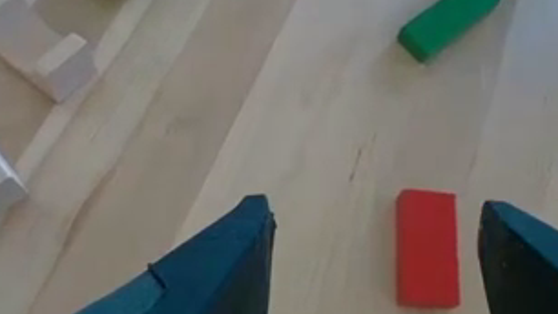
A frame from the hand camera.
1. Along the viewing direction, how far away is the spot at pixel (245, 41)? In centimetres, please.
37.0 centimetres
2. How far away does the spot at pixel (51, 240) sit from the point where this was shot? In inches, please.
12.2 inches
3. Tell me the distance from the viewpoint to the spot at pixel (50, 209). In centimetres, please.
31.7 centimetres
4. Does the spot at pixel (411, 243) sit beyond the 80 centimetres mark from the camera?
no
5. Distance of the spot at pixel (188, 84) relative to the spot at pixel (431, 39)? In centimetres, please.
15.5 centimetres
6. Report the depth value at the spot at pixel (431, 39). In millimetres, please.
371 millimetres
